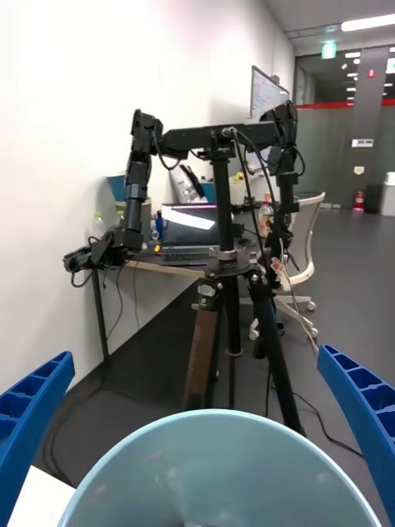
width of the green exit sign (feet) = 0.8
